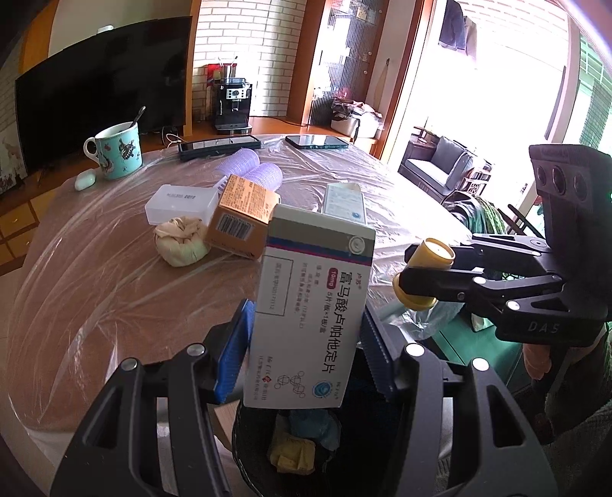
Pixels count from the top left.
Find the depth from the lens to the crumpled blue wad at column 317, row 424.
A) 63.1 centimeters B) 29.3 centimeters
B)
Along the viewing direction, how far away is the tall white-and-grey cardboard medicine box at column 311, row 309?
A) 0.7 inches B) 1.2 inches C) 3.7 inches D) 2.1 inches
C)
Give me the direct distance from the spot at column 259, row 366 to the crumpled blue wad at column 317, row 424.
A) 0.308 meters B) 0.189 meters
A)
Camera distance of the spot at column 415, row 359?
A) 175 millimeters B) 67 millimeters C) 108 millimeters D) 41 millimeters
B)
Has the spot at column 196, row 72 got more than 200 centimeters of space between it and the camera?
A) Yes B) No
B)
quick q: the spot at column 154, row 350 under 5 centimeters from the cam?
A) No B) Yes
A)
